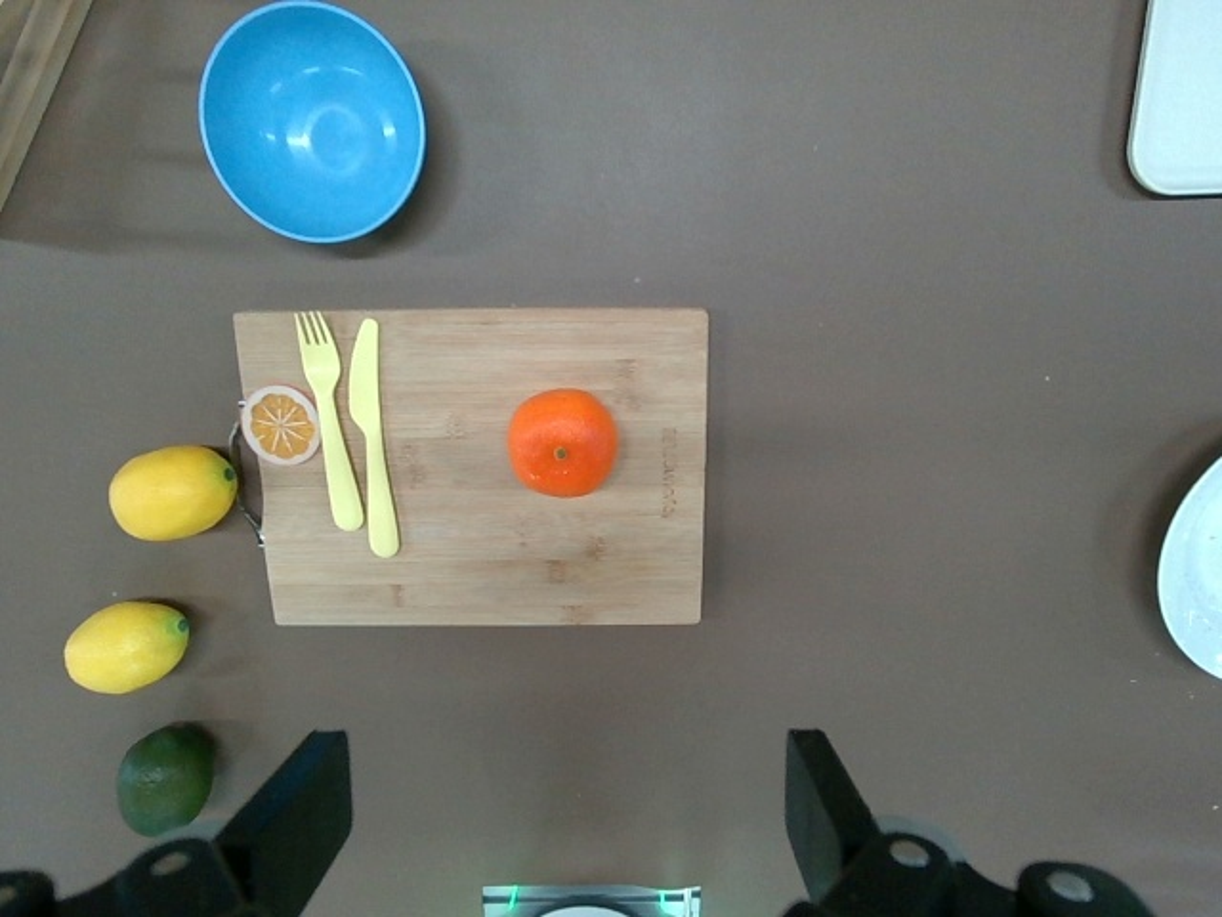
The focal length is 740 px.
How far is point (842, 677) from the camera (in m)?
0.598
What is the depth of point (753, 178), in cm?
50.1
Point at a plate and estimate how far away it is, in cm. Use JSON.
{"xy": [1190, 564], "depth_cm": 56.1}
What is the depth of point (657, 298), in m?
0.521
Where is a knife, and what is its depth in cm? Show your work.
Location: (363, 377)
Endpoints: (359, 328), (383, 556)
Size in pixels = sqrt((383 - 359)^2 + (556 - 328)^2) = 229 px
True size: about 16.7 cm
Depth = focal length * true size / size in pixels = 740 * 16.7 / 229 = 54.0 cm
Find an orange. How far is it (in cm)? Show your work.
Location: (562, 430)
Endpoints: (508, 442), (617, 442)
Size in pixels = 617 - 508 = 109 px
True size: about 7.1 cm
Depth = focal length * true size / size in pixels = 740 * 7.1 / 109 = 48.2 cm
